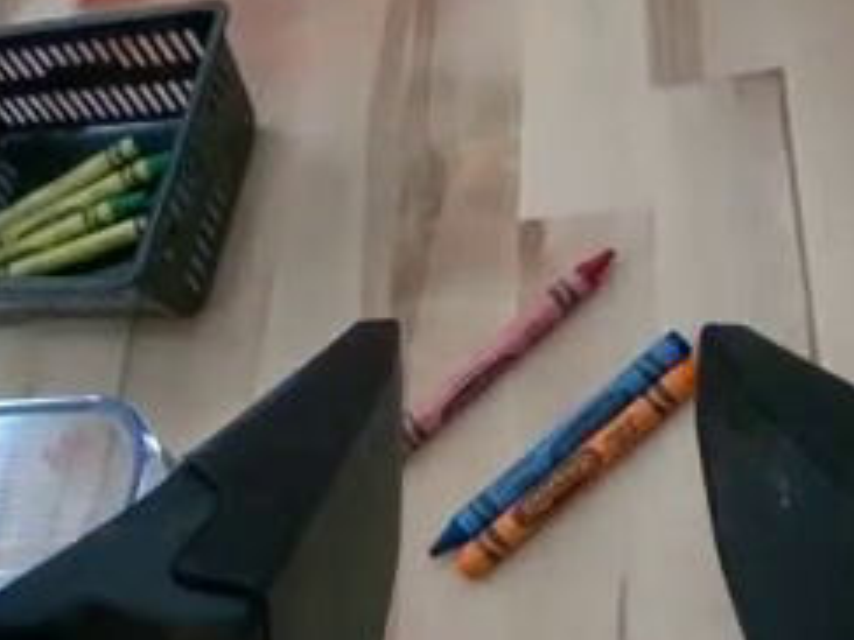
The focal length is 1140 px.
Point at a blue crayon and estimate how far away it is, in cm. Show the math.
Location: (670, 351)
Opposite edges: (434, 552), (680, 340)
Size in pixels = √((680 - 434)² + (552 - 340)²) = 325 px
Physical size ≈ 9.0 cm
Distance = focal length · physical size / size in pixels = 1140 · 9.0 / 325 = 31.6 cm
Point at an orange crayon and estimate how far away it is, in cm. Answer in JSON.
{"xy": [505, 533], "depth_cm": 30.8}
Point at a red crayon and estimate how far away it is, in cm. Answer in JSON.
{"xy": [537, 320], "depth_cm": 34.0}
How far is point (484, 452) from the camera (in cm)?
33.0
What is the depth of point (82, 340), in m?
0.408
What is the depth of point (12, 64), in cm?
44.3
